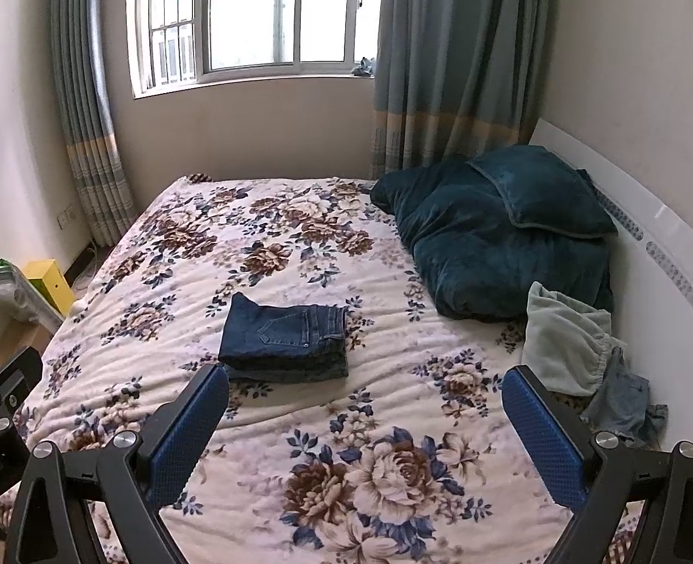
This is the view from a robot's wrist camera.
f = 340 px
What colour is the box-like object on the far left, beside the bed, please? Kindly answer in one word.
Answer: Yellow
How far is the small grey-blue garment seen at 621,402 to the point at 402,38? Tell me briefly.
Answer: They're about 5.5 feet apart.
Compare the depth of the point at 340,392 and the point at 243,201; which is closer to the camera? Tell me briefly.
Answer: The point at 340,392, by the look of it.
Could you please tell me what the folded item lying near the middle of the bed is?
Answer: A pair of jeans
distance camera the point at 541,22
Tell me briefly.
Answer: It's roughly 3.6 feet from the lens.
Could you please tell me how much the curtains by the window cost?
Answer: I'm sorry, but I can't tell the price of the curtains from a photo.
